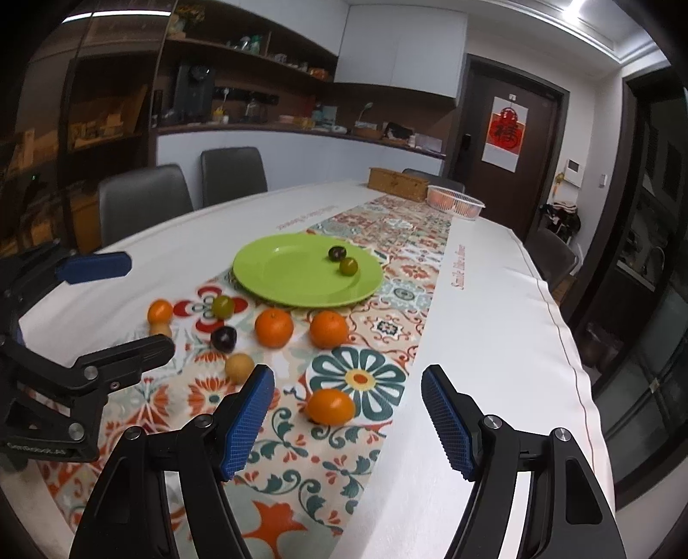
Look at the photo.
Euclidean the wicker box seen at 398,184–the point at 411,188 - 6.2 centimeters
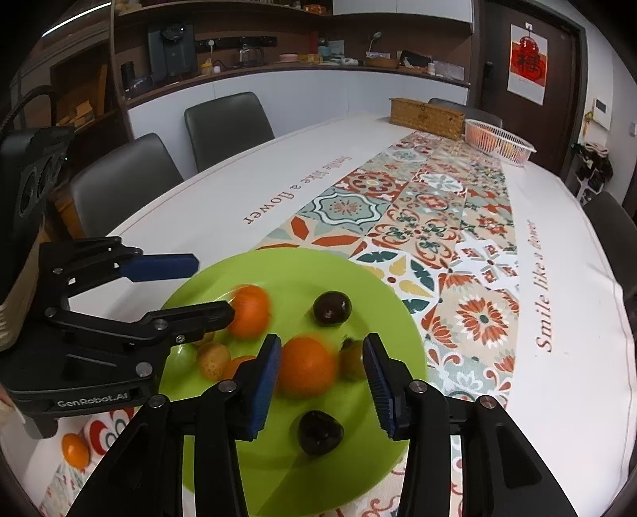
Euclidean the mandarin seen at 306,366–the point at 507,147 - 79.4 centimeters
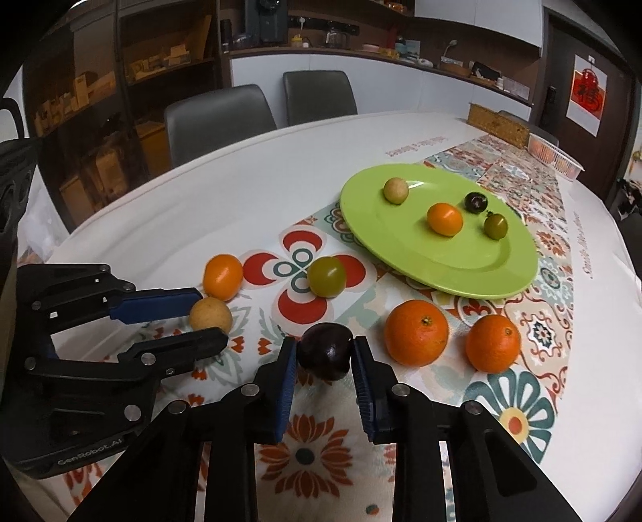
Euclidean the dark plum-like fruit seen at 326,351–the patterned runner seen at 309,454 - 6.3 centimeters
